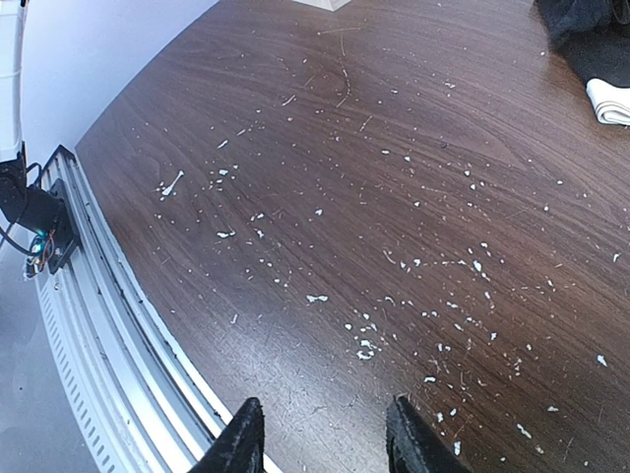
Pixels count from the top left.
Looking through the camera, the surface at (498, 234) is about 198 millimetres away.
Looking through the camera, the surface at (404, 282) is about 208 millimetres away.
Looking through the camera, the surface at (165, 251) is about 290 millimetres away.
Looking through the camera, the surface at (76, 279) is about 329 millimetres away.
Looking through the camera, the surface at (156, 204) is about 323 millimetres away.
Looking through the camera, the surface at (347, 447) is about 176 millimetres away.
